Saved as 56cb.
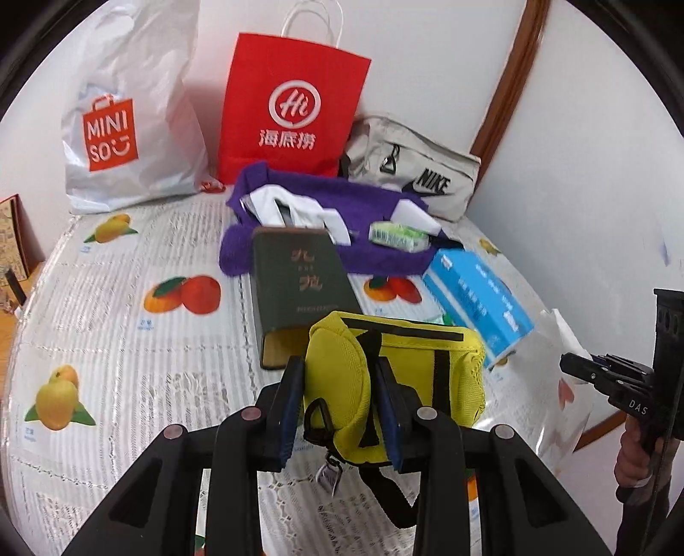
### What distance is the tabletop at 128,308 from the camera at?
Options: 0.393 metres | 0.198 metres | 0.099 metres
0.198 metres

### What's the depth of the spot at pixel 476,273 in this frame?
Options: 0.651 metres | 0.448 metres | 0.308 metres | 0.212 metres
0.308 metres

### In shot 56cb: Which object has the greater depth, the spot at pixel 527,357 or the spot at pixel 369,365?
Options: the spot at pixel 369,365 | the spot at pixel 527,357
the spot at pixel 527,357

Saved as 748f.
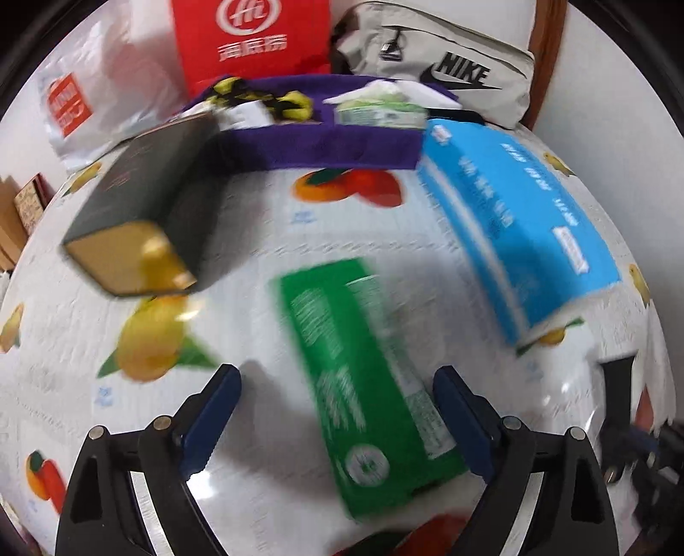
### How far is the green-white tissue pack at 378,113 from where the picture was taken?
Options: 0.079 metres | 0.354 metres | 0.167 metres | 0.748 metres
0.167 metres

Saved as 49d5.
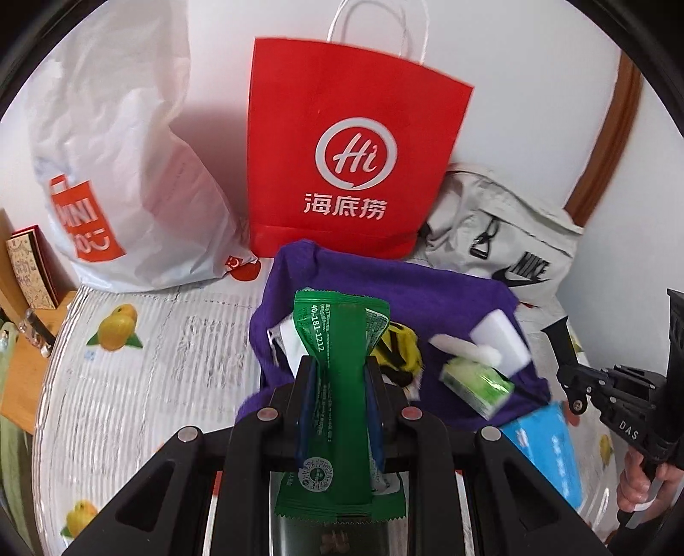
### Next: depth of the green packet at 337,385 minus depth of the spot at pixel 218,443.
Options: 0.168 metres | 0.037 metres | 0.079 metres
0.037 metres

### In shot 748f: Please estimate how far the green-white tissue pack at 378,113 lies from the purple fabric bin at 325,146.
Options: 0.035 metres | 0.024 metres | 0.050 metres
0.050 metres

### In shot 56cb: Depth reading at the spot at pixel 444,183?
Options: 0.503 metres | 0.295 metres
0.503 metres

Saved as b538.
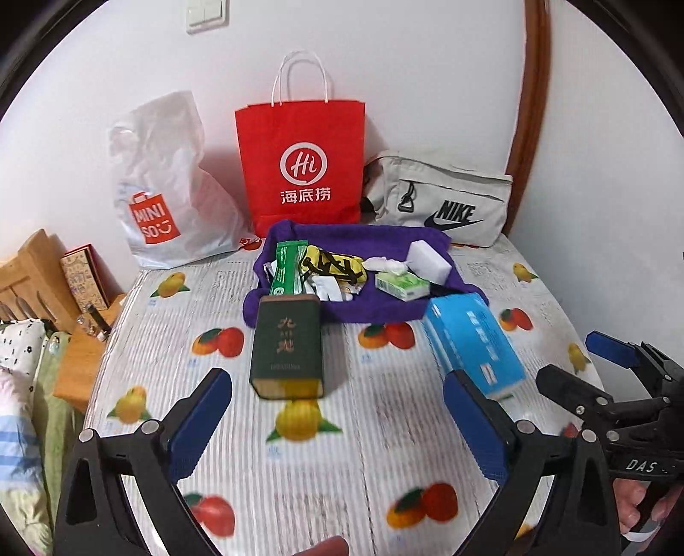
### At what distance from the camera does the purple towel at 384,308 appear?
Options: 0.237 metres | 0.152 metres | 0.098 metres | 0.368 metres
0.368 metres

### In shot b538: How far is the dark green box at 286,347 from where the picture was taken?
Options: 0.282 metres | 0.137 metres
0.282 metres

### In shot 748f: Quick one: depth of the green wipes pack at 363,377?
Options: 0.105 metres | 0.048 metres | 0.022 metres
0.105 metres

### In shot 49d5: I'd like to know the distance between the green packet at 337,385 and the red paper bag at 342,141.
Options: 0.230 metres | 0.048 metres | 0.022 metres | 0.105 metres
0.230 metres

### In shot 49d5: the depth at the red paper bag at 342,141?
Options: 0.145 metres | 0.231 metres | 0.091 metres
0.231 metres

